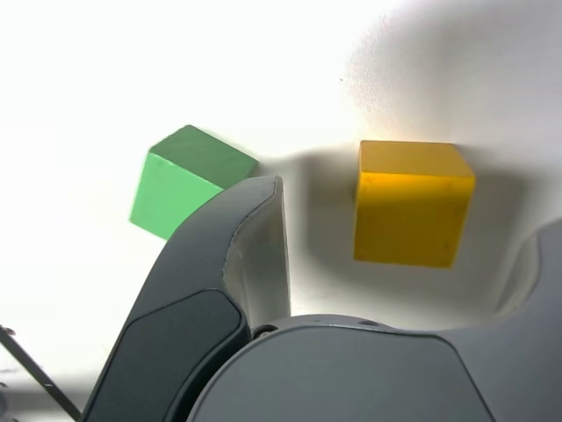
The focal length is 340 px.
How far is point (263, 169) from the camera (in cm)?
17.7
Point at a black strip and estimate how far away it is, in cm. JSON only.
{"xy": [44, 380], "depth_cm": 32.9}
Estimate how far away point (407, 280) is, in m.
0.193
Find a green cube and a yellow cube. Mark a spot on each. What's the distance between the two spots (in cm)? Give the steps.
Green cube: at (190, 166), depth ≈ 14.5 cm
Yellow cube: at (416, 185), depth ≈ 12.4 cm
Offset across the image ≈ 8.8 cm
Depth offset = 14.5 - 12.4 = 2.1 cm
Straight-line distance = √(offset across the image² + depth offset²) = √(8.8² + 2.1²) = 9.0 cm
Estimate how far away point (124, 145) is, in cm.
18.7
